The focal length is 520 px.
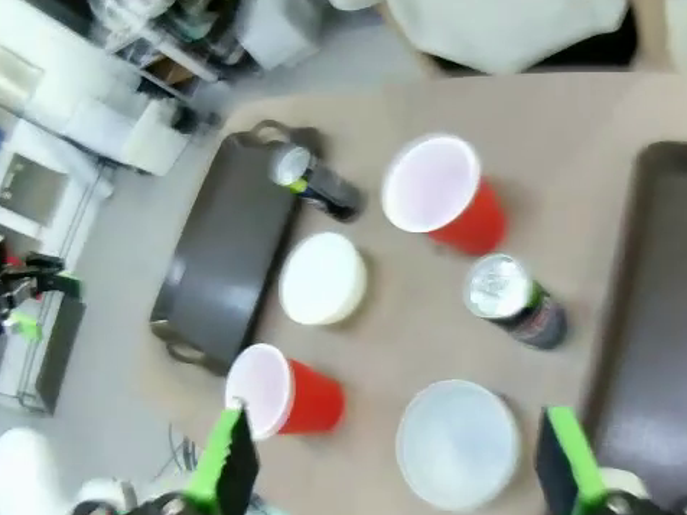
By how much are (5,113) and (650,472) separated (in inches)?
161.70

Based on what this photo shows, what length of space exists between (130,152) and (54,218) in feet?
3.44

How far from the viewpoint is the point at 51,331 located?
393.7cm

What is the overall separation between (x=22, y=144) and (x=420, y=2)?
3694 millimetres

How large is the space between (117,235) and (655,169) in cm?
394.9

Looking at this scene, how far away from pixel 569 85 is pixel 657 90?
0.10m

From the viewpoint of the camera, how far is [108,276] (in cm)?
367.9

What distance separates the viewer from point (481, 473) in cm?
43.6

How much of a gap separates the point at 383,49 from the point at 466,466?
2.04 meters

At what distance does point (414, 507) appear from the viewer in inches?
18.97

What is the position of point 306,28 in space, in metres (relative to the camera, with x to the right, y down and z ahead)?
(-0.203, -1.178, 2.517)

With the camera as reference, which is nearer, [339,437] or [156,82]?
[339,437]

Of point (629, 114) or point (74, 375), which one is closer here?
point (629, 114)

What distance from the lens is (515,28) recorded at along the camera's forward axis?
578 millimetres

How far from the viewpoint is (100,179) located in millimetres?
3834

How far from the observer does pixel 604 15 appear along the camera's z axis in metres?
0.53

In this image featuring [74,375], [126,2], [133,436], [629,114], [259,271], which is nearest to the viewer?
[629,114]

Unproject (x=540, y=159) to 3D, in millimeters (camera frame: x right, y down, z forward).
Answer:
(209, -106, 524)

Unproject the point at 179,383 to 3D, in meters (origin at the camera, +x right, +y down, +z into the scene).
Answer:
(-0.273, 0.205, 0.821)

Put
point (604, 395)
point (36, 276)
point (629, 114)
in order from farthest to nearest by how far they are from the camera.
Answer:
point (36, 276) → point (629, 114) → point (604, 395)

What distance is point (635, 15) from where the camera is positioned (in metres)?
0.55

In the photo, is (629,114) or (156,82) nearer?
(629,114)

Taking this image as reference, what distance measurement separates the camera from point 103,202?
3934 millimetres
